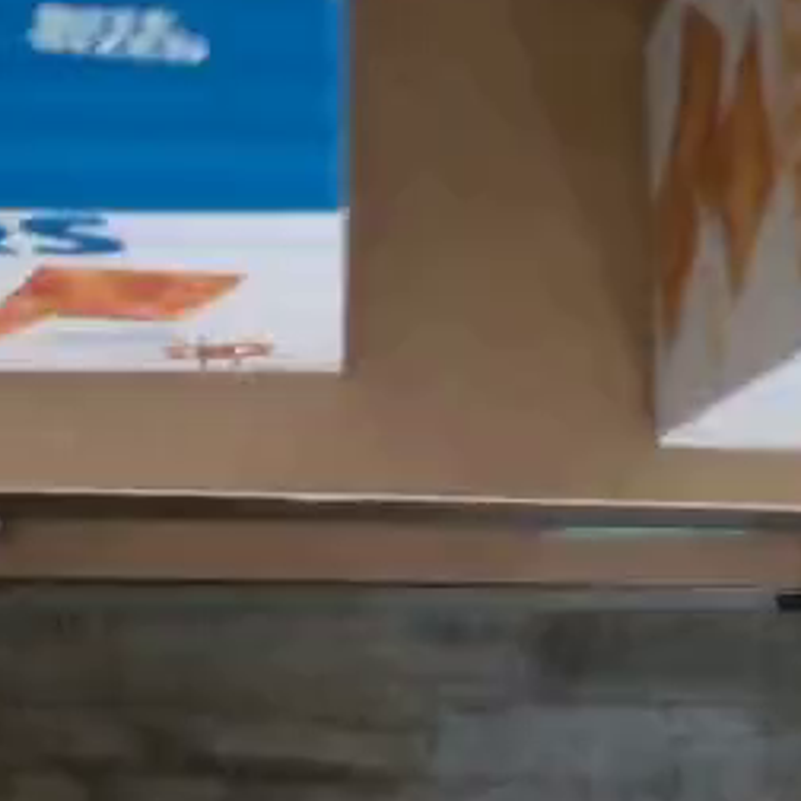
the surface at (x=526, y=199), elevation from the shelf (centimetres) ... 0.0
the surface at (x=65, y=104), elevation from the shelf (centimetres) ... 17.1
